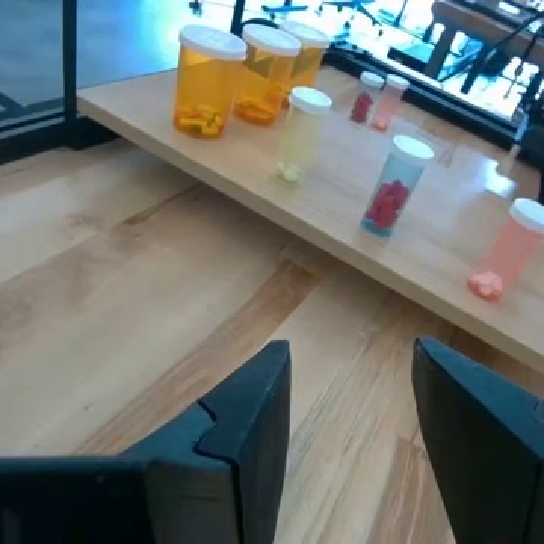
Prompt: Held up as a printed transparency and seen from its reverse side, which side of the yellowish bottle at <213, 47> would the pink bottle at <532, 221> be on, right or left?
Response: left

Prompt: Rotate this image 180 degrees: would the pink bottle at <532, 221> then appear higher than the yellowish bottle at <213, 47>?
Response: yes

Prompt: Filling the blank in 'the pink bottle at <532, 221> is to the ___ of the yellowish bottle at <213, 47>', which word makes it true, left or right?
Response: right

